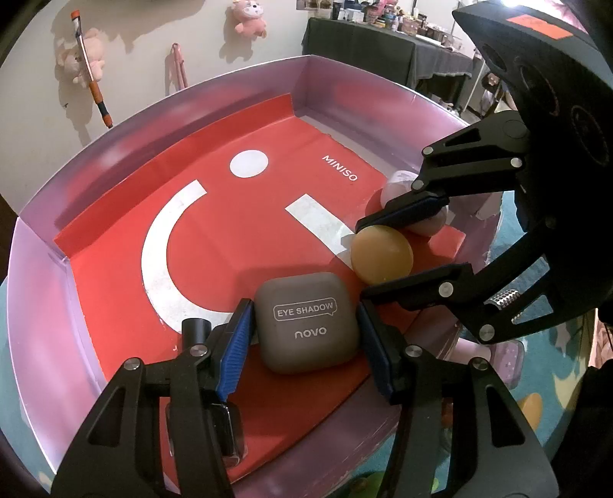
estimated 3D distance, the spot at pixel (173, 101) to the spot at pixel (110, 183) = 8.1 centimetres
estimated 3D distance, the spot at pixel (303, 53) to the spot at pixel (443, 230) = 148.3 centimetres
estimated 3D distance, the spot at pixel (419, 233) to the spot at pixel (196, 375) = 15.3 centimetres
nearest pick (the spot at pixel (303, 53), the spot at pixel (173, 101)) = The spot at pixel (173, 101)
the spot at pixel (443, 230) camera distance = 15.8 centimetres
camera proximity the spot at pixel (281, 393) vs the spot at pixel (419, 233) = The spot at pixel (281, 393)
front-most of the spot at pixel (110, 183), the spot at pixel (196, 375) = The spot at pixel (196, 375)
